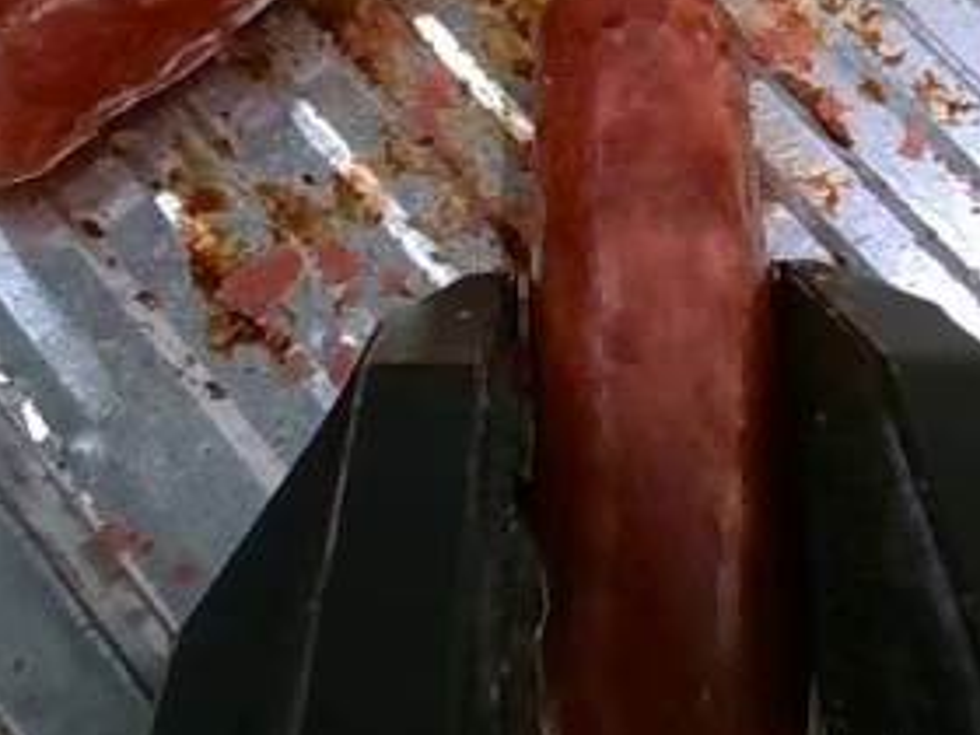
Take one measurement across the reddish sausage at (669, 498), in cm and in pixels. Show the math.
True size ≈ 1.4 cm
Opposite edges: (540, 498), (771, 498)
Apparent size = 771 - 540 = 231 px
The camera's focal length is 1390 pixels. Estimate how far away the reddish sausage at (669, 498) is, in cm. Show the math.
Depth = focal length · true size / apparent size = 1390 · 1.4 / 231 = 8.4 cm
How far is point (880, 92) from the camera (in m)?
0.12
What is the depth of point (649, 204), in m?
0.09
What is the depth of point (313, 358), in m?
0.11
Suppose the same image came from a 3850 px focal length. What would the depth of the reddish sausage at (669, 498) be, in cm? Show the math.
Depth = focal length · true size / apparent size = 3850 · 1.4 / 231 = 23.3 cm
